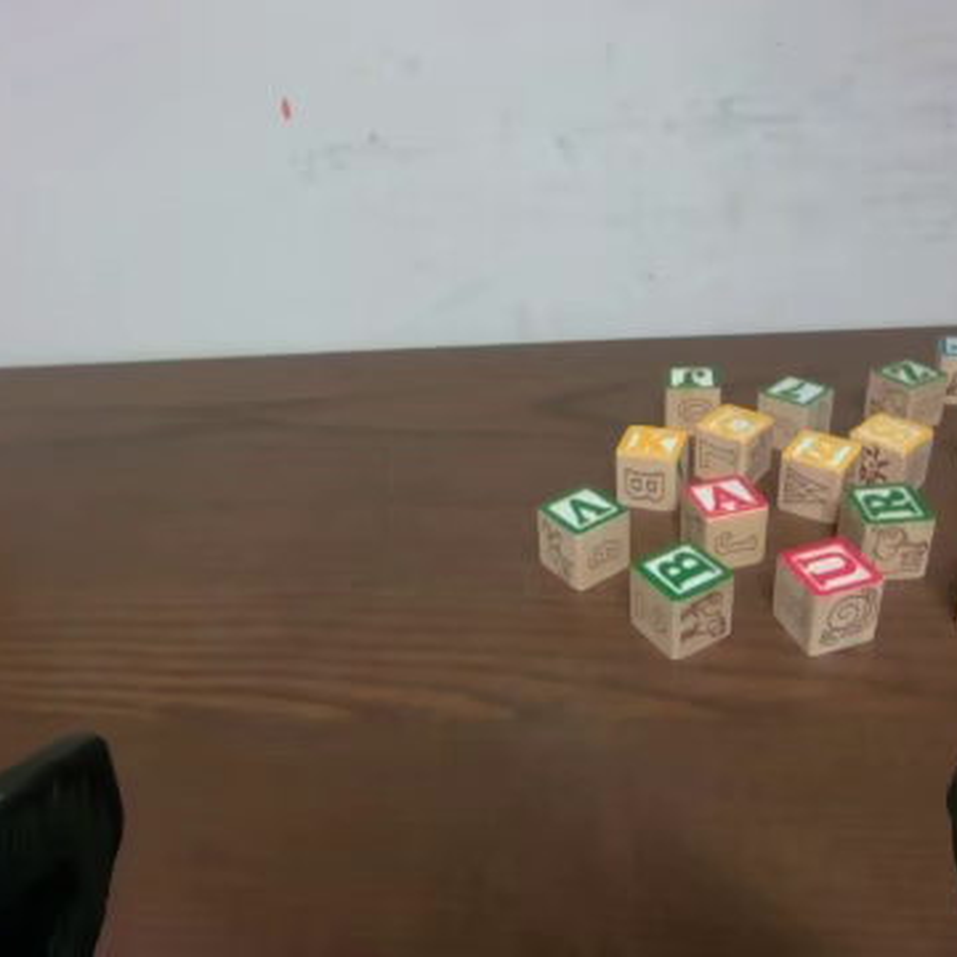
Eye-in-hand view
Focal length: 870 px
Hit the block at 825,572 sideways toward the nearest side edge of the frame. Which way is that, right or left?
right
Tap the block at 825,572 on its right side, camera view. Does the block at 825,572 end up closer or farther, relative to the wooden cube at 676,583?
closer
